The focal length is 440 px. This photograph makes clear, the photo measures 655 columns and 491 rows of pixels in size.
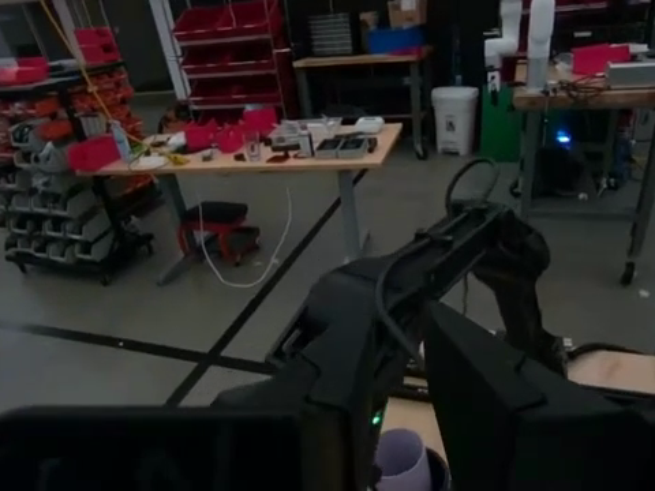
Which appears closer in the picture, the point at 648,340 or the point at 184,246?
the point at 648,340

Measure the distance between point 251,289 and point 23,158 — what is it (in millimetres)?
1711

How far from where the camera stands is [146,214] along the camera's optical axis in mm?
4260

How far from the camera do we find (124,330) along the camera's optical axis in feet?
8.93

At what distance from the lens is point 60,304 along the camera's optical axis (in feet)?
10.18

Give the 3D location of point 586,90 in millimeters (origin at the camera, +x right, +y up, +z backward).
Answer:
(1262, 758, -2048)

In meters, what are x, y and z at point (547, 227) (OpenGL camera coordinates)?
(1.601, 0.135, -3.075)

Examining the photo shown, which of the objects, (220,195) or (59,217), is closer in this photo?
(59,217)

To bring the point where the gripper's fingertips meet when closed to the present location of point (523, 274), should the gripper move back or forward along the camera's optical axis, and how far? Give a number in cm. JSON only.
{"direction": "forward", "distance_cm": 34.2}

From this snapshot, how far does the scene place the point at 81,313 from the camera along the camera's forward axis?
2981mm

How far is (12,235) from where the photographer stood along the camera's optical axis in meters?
3.50

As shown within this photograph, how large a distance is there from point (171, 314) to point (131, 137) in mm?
1250

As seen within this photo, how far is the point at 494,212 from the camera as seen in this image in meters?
0.41

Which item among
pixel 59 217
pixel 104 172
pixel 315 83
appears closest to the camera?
pixel 104 172

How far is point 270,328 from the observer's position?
99.63 inches

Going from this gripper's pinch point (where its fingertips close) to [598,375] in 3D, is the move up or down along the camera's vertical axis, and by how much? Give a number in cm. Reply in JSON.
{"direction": "down", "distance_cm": 21.9}

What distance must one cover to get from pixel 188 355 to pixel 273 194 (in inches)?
87.48

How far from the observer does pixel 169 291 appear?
306.8 centimetres

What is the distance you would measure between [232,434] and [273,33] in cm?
584.0

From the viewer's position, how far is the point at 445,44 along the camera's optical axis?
493.2 centimetres

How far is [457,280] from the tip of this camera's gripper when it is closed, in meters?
0.26

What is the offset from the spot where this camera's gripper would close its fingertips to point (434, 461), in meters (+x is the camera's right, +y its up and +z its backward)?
(0.121, -0.264, -0.458)

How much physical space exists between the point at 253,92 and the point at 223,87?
0.45m

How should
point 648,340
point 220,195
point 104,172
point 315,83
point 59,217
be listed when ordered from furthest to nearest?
1. point 315,83
2. point 220,195
3. point 59,217
4. point 104,172
5. point 648,340

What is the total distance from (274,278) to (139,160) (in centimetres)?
112.6

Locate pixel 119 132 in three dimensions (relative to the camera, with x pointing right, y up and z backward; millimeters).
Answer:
(-1295, 705, -2881)

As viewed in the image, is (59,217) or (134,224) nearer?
(59,217)
